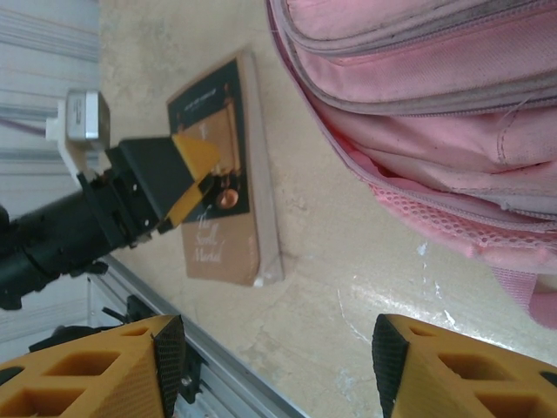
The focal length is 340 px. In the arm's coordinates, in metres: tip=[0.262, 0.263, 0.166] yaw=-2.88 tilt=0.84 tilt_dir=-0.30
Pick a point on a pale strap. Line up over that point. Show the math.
Pale strap: pixel (519, 283)
Going straight down, the gripper lands at: (458, 252)
Offset right in the picture ≈ 0.034 m
Offset up in the picture ≈ -0.010 m
Picture right, in the arm's axes = (cos(yaw), sin(yaw)) = (cos(-2.88), sin(-2.88)) = (-0.966, -0.259)
Picture up, in the arm's axes = (-sin(yaw), cos(yaw)) = (0.259, -0.966)
Move = offset right × picture right + offset up × picture up = 0.034 × (-0.966, -0.259) + (-0.010) × (0.259, -0.966) = (-0.035, 0.001) m
Goal = tip + move = (0.262, 0.263) + (-0.035, 0.001) = (0.227, 0.264) m
Distance to move = √((-0.035)² + 0.001²) = 0.035 m
Lined up to begin with (within 0.02 m)? 0.035 ≥ 0.02, so no
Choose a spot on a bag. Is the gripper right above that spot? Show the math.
Bag: pixel (430, 93)
Going straight down, the gripper lands at: (458, 252)
Offset right in the picture ≈ 0.004 m
Offset up in the picture ≈ 0.081 m
Picture right, in the arm's axes = (cos(yaw), sin(yaw)) = (cos(-2.88), sin(-2.88)) = (-0.966, -0.259)
Picture up, in the arm's axes = (-sin(yaw), cos(yaw)) = (0.259, -0.966)
Move = offset right × picture right + offset up × picture up = 0.004 × (-0.966, -0.259) + 0.081 × (0.259, -0.966) = (0.017, -0.079) m
Goal = tip + move = (0.262, 0.263) + (0.017, -0.079) = (0.279, 0.184) m
Distance to move = √(0.017² + (-0.079)²) = 0.081 m
Lined up (within 0.02 m)? 0.081 ≥ 0.02, so no
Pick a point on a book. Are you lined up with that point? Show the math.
Book: pixel (229, 232)
Going straight down, the gripper lands at: (458, 252)
Offset right in the picture ≈ -0.197 m
Offset up in the picture ≈ -0.004 m
Picture right, in the arm's axes = (cos(yaw), sin(yaw)) = (cos(-2.88), sin(-2.88)) = (-0.966, -0.259)
Picture up, in the arm's axes = (-sin(yaw), cos(yaw)) = (0.259, -0.966)
Move = offset right × picture right + offset up × picture up = -0.197 × (-0.966, -0.259) + (-0.004) × (0.259, -0.966) = (0.189, 0.055) m
Goal = tip + move = (0.262, 0.263) + (0.189, 0.055) = (0.451, 0.318) m
Distance to move = √(0.189² + 0.055²) = 0.197 m
Lined up (within 0.02 m)? 0.197 ≥ 0.02, so no
